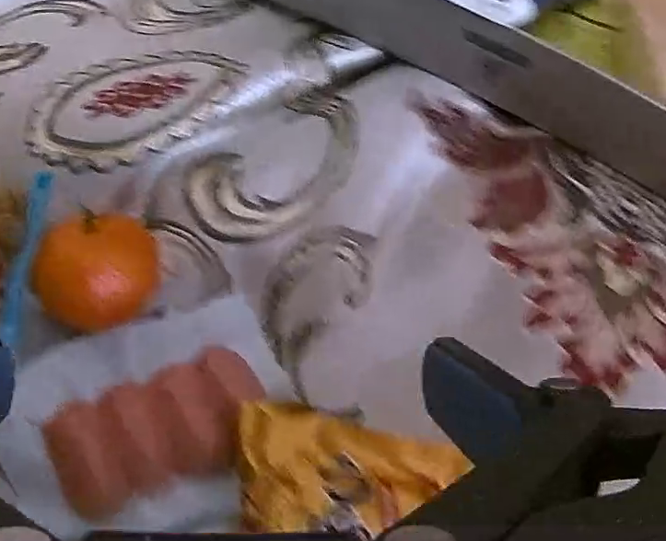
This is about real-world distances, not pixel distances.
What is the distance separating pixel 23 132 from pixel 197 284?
8.2cm

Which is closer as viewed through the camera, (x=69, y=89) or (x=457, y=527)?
(x=457, y=527)

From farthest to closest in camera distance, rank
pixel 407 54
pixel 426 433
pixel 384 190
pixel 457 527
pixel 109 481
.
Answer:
pixel 407 54 > pixel 384 190 > pixel 426 433 > pixel 109 481 > pixel 457 527

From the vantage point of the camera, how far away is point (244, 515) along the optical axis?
0.551 feet

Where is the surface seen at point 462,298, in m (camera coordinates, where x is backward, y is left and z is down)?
(-0.216, -0.041, 0.009)

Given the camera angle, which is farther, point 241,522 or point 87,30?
point 87,30

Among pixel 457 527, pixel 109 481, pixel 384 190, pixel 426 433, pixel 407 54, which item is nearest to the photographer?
pixel 457 527

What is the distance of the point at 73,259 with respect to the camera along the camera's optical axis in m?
0.184

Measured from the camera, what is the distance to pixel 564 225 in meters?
0.223

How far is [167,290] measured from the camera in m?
0.207

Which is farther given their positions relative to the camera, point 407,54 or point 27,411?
point 407,54

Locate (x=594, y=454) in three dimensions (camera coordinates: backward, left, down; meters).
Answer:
(-0.082, -0.034, 0.024)

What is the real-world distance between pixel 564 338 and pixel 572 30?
0.171 metres

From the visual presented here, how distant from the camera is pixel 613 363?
202 millimetres

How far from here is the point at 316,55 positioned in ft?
0.839

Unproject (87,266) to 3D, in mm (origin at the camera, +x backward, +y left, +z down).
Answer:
(-183, 68, 0)

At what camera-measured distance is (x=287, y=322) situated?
0.706 feet

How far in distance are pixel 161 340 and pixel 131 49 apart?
0.130 meters

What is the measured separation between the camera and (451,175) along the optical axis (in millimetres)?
235

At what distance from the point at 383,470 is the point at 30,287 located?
114mm

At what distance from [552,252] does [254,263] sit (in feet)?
0.319

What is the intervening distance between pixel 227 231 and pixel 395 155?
0.211 feet

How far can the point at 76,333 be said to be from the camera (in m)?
0.193
